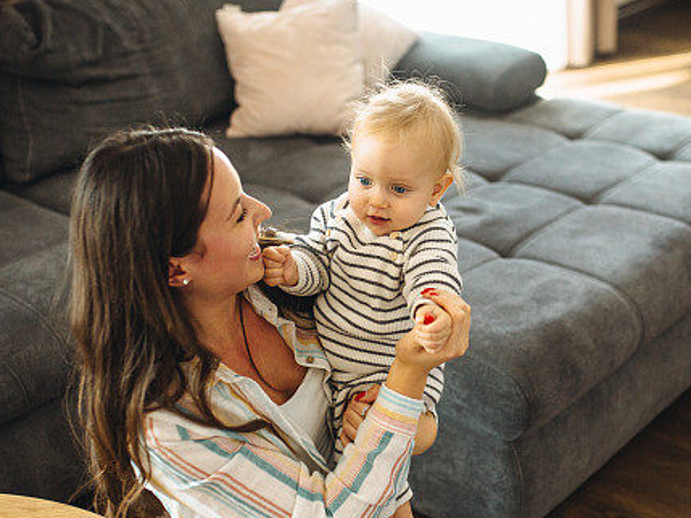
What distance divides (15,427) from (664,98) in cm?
303

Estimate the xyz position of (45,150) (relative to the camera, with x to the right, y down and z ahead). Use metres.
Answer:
(-0.71, -0.26, 2.66)

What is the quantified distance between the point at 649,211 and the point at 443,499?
82 centimetres

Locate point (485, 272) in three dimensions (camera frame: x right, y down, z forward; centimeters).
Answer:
(28, 3, 217)

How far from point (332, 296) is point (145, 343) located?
1.17 ft

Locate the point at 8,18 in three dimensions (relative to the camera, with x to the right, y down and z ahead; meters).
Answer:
(-0.78, -0.56, 2.62)

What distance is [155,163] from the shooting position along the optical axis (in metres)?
1.15

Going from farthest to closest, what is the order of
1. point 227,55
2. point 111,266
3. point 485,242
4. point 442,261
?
point 227,55 → point 485,242 → point 442,261 → point 111,266

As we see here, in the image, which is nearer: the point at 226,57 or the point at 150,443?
the point at 150,443

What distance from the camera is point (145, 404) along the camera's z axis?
1179 millimetres

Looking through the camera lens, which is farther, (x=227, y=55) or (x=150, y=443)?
(x=227, y=55)

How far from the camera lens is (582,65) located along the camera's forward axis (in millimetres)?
4723

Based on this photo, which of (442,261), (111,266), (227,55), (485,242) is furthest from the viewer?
(227,55)

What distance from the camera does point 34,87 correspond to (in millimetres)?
2651

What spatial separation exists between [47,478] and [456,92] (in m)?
1.49

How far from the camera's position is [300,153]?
276 cm

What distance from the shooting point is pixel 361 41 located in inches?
118

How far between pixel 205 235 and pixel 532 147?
66.8 inches

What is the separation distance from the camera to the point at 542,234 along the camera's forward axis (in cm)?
233

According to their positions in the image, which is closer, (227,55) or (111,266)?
(111,266)

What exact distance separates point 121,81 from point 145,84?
0.19ft

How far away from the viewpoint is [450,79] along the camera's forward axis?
2.96m

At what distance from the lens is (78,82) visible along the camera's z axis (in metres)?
2.68
